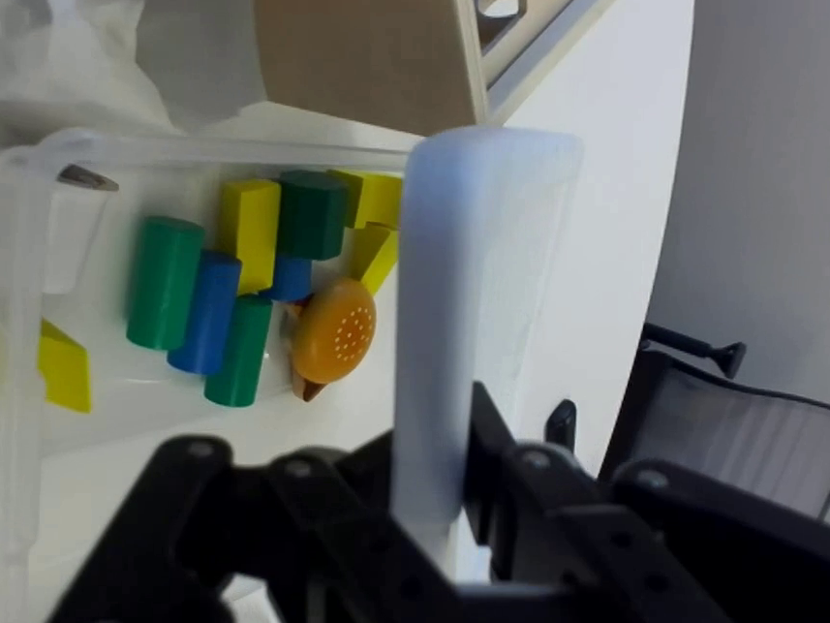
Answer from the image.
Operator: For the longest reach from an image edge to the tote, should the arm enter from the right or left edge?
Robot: right
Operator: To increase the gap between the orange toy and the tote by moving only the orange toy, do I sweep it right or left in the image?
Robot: right
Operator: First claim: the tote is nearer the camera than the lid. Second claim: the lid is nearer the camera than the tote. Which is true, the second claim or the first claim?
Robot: the second claim
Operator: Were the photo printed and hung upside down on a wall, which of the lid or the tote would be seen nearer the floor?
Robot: the lid
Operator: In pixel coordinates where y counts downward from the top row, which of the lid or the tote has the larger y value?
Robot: the tote
